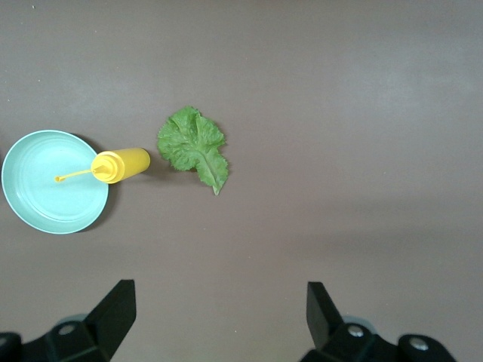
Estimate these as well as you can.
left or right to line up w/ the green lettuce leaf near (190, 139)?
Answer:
Left
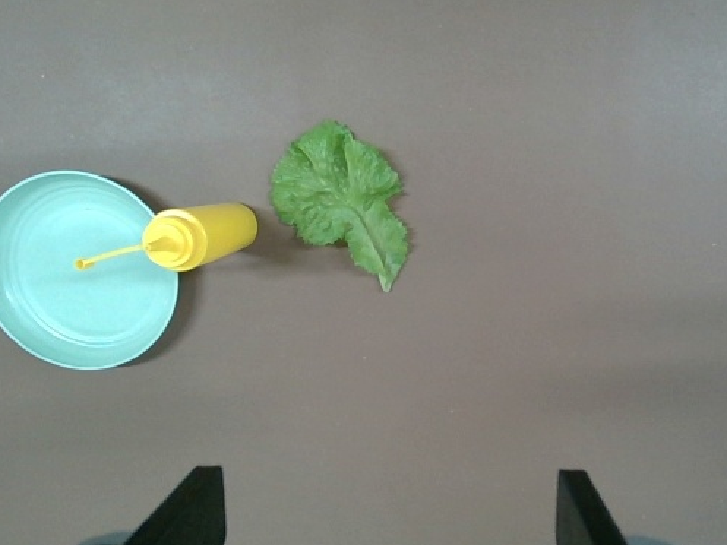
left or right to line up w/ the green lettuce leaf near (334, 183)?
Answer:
Left
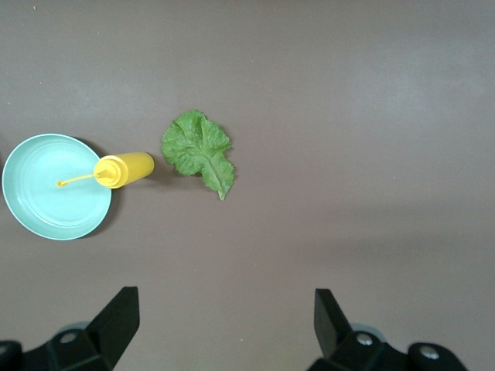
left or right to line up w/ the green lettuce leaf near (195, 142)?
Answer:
Left
